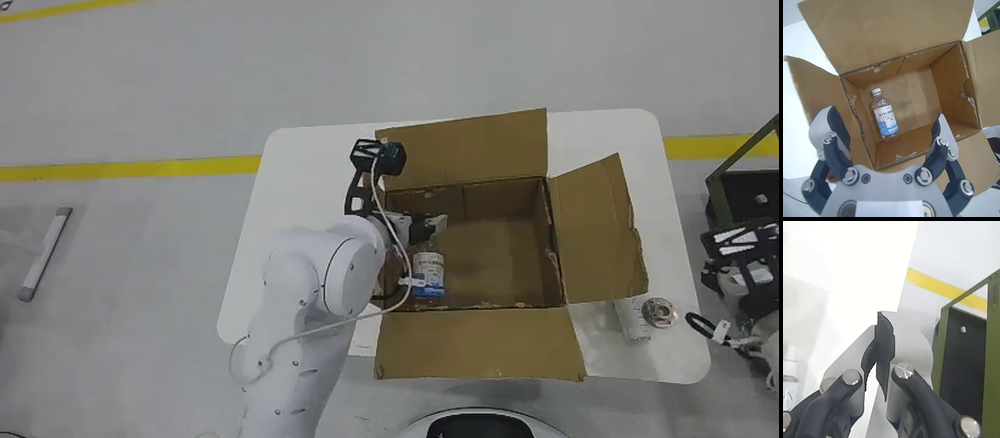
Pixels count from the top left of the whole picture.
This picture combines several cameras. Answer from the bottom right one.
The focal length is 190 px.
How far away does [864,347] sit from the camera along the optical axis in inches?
4.43

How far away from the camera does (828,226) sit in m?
0.355

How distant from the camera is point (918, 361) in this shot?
0.097m

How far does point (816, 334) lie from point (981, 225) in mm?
1639

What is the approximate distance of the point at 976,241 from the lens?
139.3 centimetres

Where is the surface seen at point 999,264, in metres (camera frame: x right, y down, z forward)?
(0.773, -0.466, 1.402)

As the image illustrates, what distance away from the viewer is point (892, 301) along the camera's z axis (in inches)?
13.82

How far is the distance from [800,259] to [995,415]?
0.605 meters

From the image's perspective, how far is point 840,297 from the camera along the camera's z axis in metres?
0.325

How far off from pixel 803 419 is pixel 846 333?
25.0cm

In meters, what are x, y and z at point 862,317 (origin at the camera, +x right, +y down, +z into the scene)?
(-0.054, -0.020, 0.327)

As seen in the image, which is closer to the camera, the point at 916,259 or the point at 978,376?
the point at 978,376

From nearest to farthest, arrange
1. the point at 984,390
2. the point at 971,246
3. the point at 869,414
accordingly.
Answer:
the point at 869,414 < the point at 984,390 < the point at 971,246

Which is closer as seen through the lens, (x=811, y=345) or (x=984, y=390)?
(x=811, y=345)

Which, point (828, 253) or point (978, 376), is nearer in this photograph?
point (828, 253)

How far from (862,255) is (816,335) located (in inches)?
6.91

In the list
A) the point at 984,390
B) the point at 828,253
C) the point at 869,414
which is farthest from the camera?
the point at 984,390

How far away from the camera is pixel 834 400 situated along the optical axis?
0.076 metres

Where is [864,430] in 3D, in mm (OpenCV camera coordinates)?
(-43, 149, 279)

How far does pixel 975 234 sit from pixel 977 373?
1050 millimetres

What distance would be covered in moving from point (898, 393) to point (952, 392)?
86.2 cm

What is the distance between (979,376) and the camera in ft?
3.067

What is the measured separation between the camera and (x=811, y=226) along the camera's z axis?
13.55 inches
